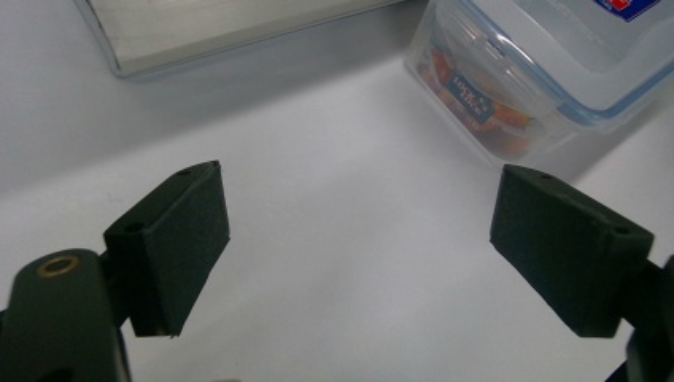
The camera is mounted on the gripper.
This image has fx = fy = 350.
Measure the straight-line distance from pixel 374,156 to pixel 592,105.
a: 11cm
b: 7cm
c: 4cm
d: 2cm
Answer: a
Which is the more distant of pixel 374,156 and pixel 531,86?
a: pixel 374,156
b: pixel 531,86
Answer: a
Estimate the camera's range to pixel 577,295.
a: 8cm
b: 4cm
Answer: a
